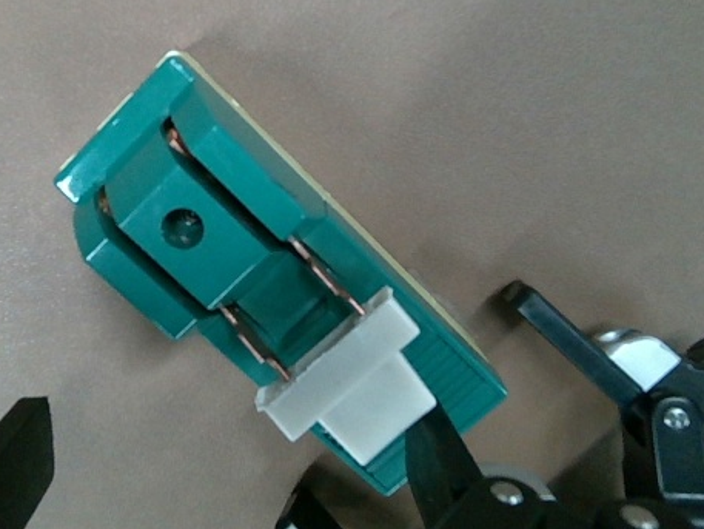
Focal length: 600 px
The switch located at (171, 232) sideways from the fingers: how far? It comes to 0.009 meters to the left.
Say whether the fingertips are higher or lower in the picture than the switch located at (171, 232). The fingertips are lower in the picture.
